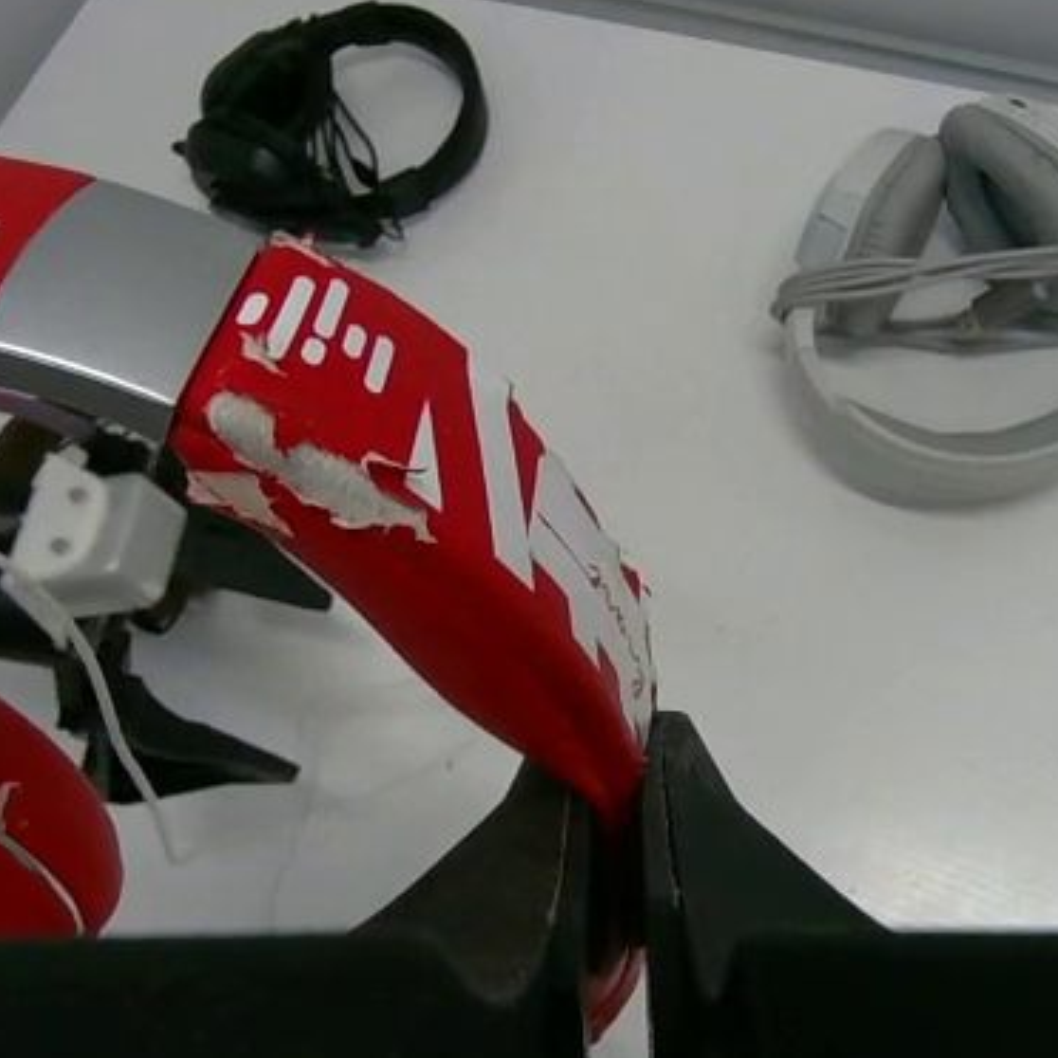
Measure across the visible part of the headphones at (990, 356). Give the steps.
True span ≈ 18.9 cm
Endpoints: (922, 137), (1032, 490)
Apparent span = sqrt((1032 - 922)^2 + (490 - 137)^2) = 370 px
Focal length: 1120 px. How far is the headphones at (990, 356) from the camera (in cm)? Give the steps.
Distance from the camera = focal length * true span / apparent span = 1120 * 18.9 / 370 = 57.2 cm
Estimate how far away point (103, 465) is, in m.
0.383
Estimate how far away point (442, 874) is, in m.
0.089
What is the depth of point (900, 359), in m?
0.609
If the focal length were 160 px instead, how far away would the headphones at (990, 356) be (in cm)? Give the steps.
Distance from the camera = focal length * true span / apparent span = 160 * 18.9 / 370 = 8.2 cm
